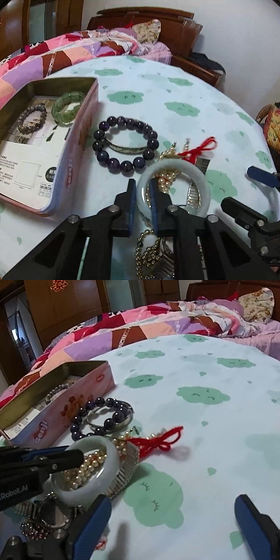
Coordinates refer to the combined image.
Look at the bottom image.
The point at column 118, row 466 or the bed seen at column 177, row 320, farther from camera? Answer in JSON.

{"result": "bed seen at column 177, row 320"}

The point at column 76, row 461 is further than the point at column 136, row 554 by how much in millimeters? Answer in JSON.

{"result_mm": 70}

From the camera's viewpoint, is the point at column 110, row 504 closer in than the point at column 132, row 494? Answer in JSON.

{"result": true}

